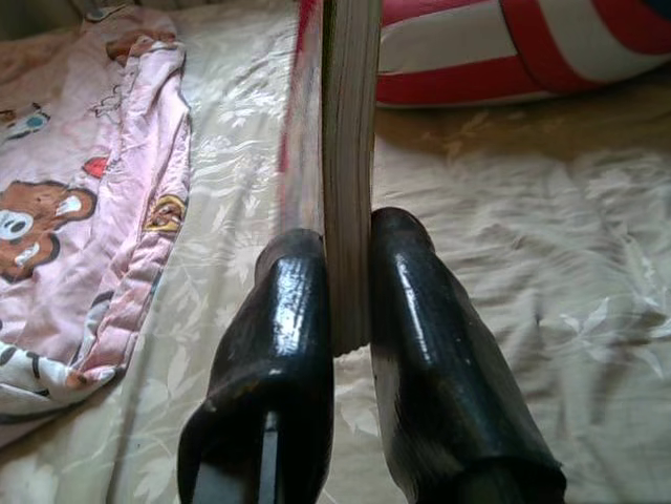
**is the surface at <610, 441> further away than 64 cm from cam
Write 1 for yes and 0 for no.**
0

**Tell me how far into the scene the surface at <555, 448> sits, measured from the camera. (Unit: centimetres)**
35.8 cm.

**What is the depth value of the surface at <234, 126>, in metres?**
0.779 m.

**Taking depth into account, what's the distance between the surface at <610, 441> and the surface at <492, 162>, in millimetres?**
393 mm.

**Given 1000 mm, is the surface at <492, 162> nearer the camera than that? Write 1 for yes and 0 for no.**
1

